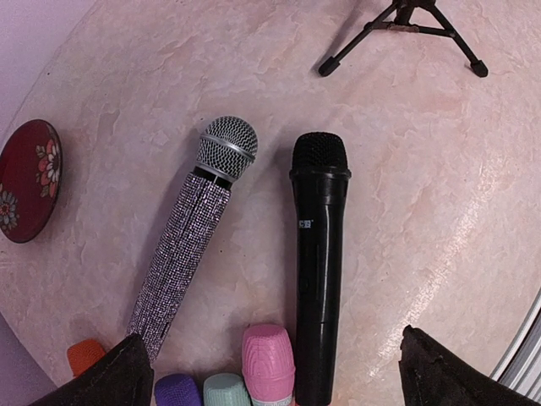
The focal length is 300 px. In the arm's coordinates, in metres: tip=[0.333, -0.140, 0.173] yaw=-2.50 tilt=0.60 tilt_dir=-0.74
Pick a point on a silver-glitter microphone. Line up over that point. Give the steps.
Silver-glitter microphone: at (228, 144)
Where the gripper would land: (295, 290)
Error right in the image: about -0.048 m
Error up in the image: about 0.115 m
Image right, in the arm's axes = (cos(yaw), sin(yaw)) = (cos(-2.50), sin(-2.50)) = (-0.801, -0.598)
Image up, in the arm's axes = (-sin(yaw), cos(yaw)) = (0.598, -0.801)
Move = error right * image right + error up * image up = -0.048 * (-0.801, -0.598) + 0.115 * (0.598, -0.801) = (0.107, -0.063) m
Target = tip + move = (0.333, -0.140) + (0.107, -0.063) = (0.440, -0.203) m
Distance to move = sqrt(0.107^2 + (-0.063)^2) = 0.124 m
Lined up already (within 0.02 m)? 0.124 >= 0.02, so no
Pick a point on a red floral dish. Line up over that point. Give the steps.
Red floral dish: at (30, 158)
Where the gripper would land: (295, 290)
Error right in the image: about -0.337 m
Error up in the image: about 0.142 m
Image right, in the arm's axes = (cos(yaw), sin(yaw)) = (cos(-2.50), sin(-2.50)) = (-0.801, -0.598)
Image up, in the arm's axes = (-sin(yaw), cos(yaw)) = (0.598, -0.801)
Move = error right * image right + error up * image up = -0.337 * (-0.801, -0.598) + 0.142 * (0.598, -0.801) = (0.355, 0.088) m
Target = tip + move = (0.333, -0.140) + (0.355, 0.088) = (0.688, -0.052) m
Distance to move = sqrt(0.355^2 + 0.088^2) = 0.366 m
Lined up already (within 0.02 m)? 0.366 >= 0.02, so no
